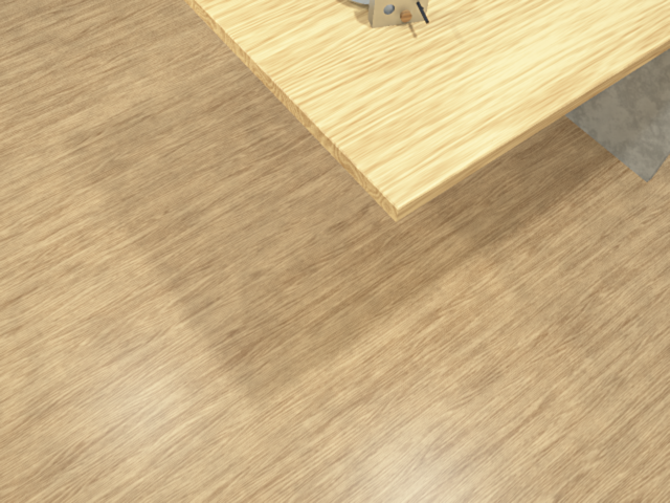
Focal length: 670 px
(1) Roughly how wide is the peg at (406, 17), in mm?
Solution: 17 mm.
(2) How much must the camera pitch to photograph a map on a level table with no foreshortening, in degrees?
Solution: 32°.
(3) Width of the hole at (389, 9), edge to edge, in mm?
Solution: 18 mm.
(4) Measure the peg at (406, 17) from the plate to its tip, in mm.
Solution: 7 mm.
